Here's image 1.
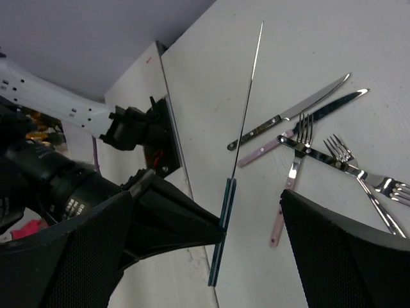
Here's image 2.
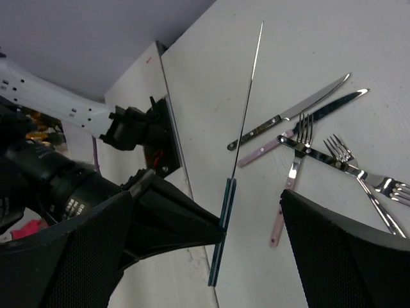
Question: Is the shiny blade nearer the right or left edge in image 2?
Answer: Right

